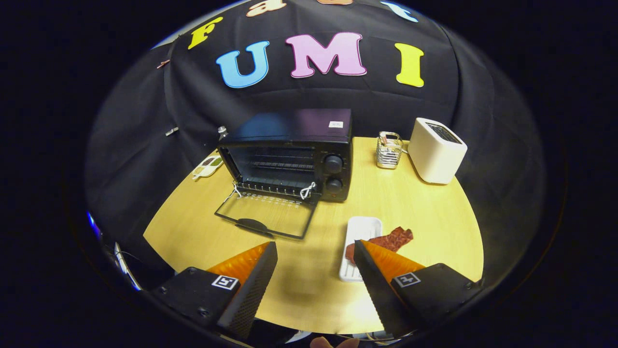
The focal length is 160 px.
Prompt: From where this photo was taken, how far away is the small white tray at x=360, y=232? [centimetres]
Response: Approximately 30.6 cm

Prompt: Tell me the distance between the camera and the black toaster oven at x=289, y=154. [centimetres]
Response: Approximately 48.9 cm

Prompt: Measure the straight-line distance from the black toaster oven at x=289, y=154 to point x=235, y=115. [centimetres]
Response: Approximately 58.6 cm

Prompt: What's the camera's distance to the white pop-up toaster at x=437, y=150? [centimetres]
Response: Approximately 31.7 cm

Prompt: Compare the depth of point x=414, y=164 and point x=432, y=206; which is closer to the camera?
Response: Point x=432, y=206

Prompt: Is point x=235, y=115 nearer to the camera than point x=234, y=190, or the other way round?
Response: Point x=234, y=190

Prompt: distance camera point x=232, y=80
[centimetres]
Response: Approximately 60.2 cm

